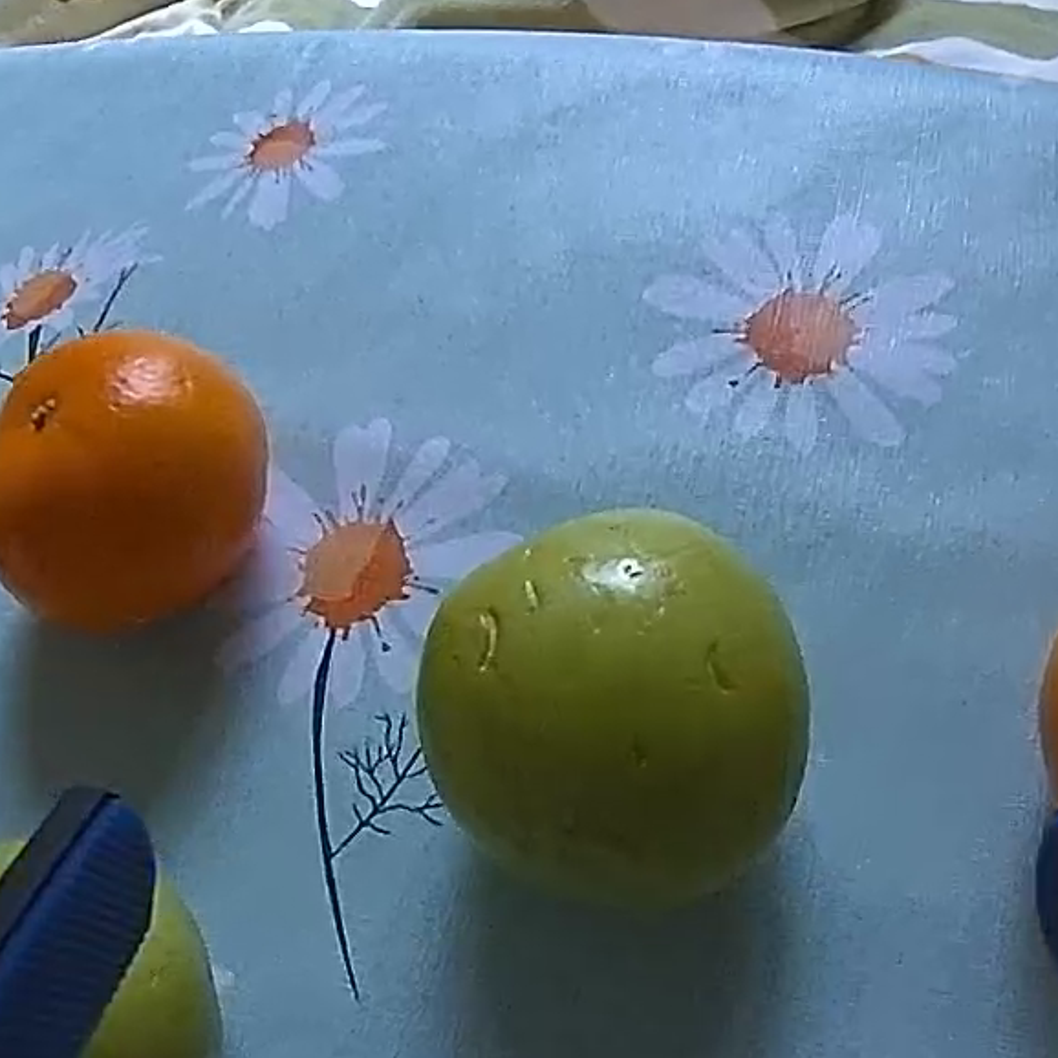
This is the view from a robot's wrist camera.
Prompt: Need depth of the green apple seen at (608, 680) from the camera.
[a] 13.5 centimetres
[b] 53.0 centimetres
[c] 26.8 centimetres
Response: a

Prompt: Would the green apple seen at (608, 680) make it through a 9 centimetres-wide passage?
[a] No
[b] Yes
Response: b

